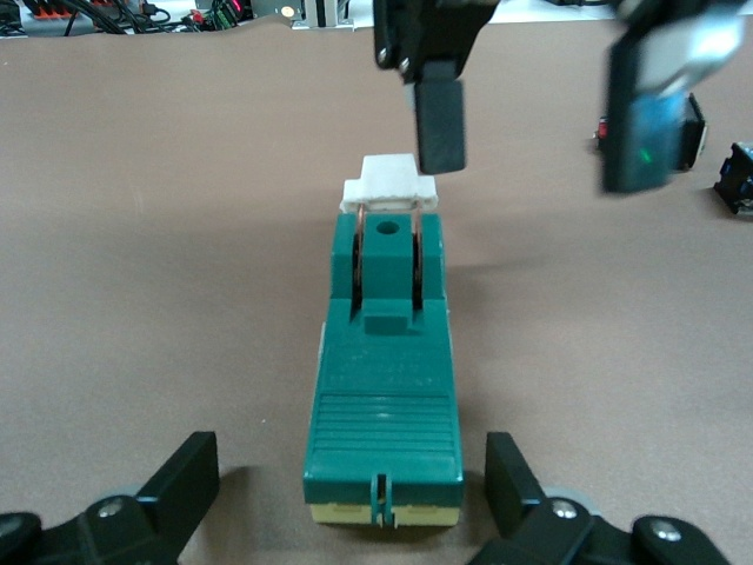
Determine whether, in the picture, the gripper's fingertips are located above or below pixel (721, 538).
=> above
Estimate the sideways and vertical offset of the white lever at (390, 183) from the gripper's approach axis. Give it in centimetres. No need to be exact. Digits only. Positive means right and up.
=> (1, 10)
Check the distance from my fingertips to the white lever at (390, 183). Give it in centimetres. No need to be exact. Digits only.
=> 11
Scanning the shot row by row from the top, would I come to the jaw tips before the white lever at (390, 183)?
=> no
